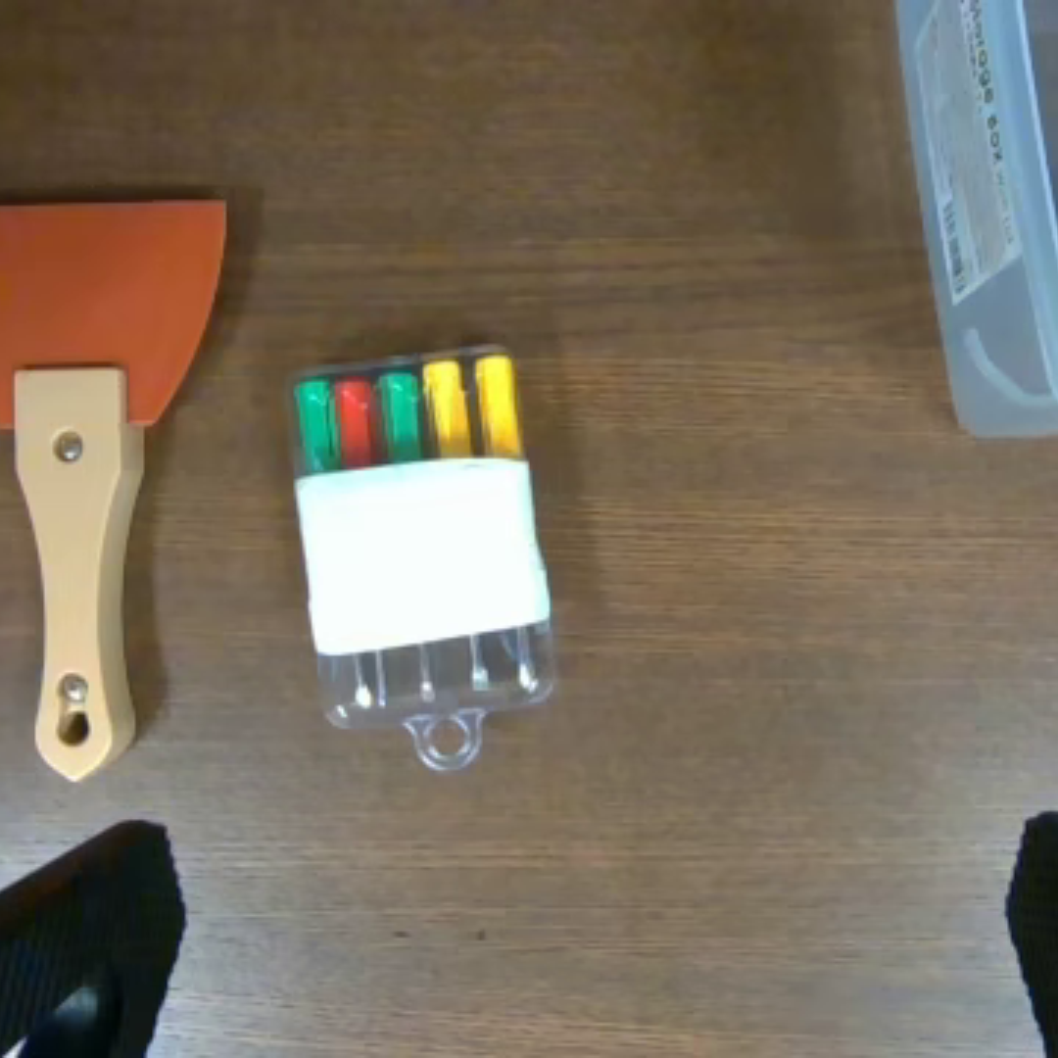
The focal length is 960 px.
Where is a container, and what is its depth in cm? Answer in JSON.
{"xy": [427, 574], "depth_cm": 28.2}
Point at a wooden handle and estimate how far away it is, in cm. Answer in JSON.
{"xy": [80, 442], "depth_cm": 29.7}
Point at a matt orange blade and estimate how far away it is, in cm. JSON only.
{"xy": [66, 283], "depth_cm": 29.9}
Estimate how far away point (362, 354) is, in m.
0.311
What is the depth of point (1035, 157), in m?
0.215
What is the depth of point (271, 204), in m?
0.312
